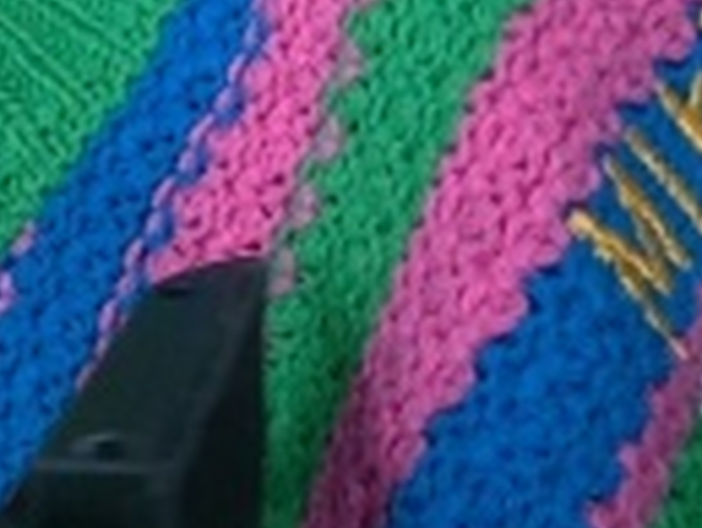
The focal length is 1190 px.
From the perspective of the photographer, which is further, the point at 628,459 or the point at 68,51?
the point at 68,51

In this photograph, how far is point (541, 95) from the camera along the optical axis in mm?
90

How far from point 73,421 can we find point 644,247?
0.141 ft

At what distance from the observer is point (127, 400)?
7.4 centimetres

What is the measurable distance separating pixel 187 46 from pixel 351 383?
0.124ft

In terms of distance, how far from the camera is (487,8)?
0.305 ft

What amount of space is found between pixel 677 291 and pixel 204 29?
0.165ft

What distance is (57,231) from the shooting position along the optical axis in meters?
0.104

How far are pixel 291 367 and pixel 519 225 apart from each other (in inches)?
0.82

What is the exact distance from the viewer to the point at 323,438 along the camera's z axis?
89 millimetres

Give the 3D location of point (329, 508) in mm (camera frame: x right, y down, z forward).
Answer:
(-1, 18, 87)

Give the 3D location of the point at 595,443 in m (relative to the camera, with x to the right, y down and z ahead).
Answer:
(0.017, 0.013, 0.083)

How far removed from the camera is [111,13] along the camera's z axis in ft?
0.399

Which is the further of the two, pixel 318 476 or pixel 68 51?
pixel 68 51

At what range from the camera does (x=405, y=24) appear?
0.311 feet

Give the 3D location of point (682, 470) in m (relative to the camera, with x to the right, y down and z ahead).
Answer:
(0.024, 0.015, 0.085)

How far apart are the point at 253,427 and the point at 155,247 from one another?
0.022 m

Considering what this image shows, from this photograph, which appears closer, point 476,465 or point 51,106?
point 476,465

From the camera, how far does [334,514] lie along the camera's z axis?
0.283 ft

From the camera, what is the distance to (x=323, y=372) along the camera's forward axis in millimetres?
91

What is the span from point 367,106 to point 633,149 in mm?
21
